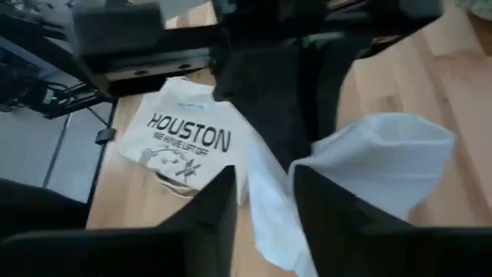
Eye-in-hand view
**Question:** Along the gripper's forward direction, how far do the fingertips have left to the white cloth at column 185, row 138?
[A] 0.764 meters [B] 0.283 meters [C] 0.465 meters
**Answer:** B

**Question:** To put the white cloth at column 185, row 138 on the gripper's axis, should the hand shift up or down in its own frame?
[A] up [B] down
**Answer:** B

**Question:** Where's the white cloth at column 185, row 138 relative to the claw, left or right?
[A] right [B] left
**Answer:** B

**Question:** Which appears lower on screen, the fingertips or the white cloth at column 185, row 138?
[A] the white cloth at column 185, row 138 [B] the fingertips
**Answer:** B

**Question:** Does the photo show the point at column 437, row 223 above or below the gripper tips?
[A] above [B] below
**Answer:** B

